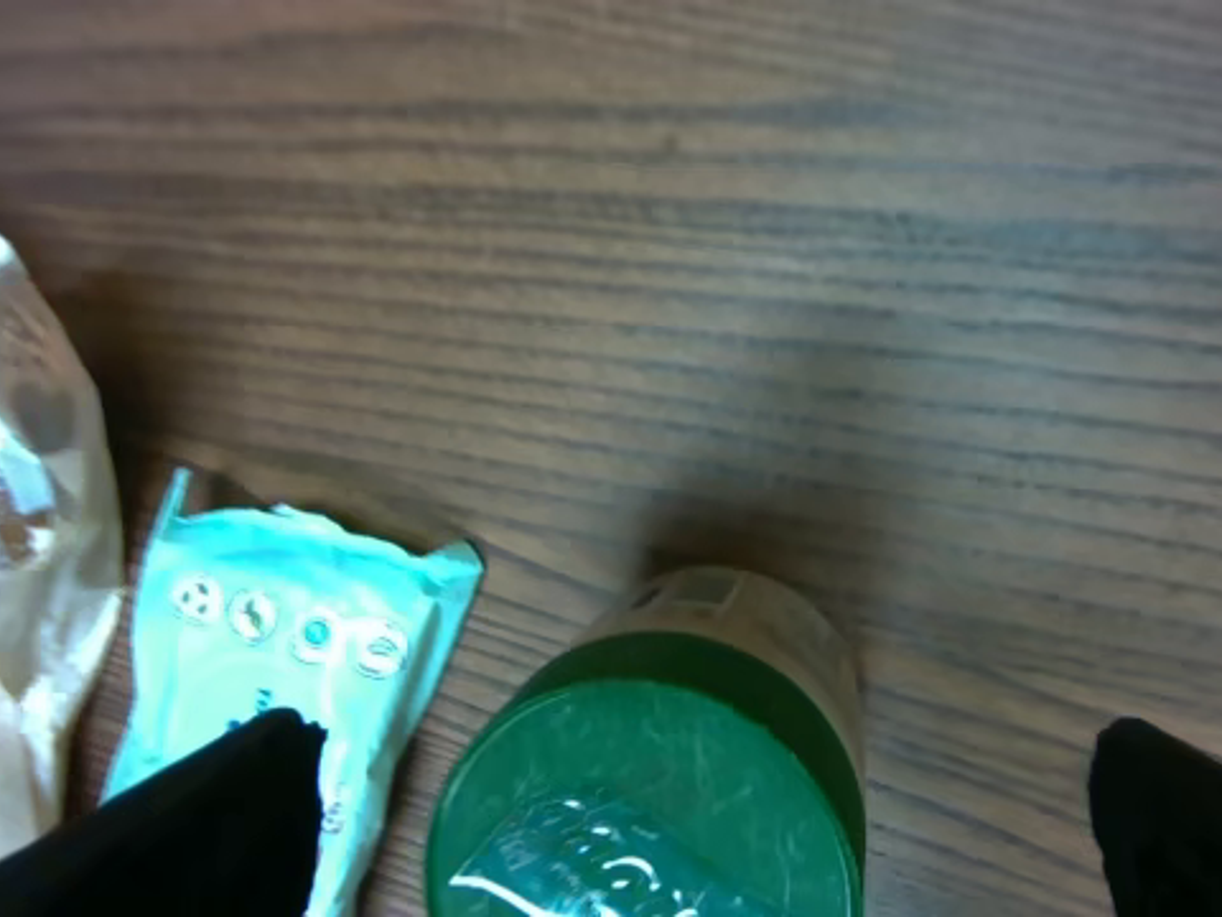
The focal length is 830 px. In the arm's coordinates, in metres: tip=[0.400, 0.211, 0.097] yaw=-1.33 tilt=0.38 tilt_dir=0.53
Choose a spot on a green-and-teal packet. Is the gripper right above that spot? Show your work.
Green-and-teal packet: pixel (294, 615)
Where the gripper would land: (745, 684)
Gap right in the picture ≈ -0.111 m
Gap up in the picture ≈ -0.009 m (measured in the arm's xy plane; from this camera angle, the point appears above the landing spot)
Picture right, in the arm's axes = (cos(yaw), sin(yaw)) = (cos(-1.33), sin(-1.33)) = (0.238, -0.971)
Picture up, in the arm's axes = (-sin(yaw), cos(yaw)) = (0.971, 0.238)
Move = gap right · picture right + gap up · picture up = -0.111 · (0.238, -0.971) + (-0.009) · (0.971, 0.238) = (-0.035, 0.106) m
Goal = tip + move = (0.400, 0.211) + (-0.035, 0.106) = (0.365, 0.317) m
Length of the move = √((-0.035)² + 0.106²) = 0.112 m
Lined up (within 0.02 m)? 0.112 ≥ 0.02, so no
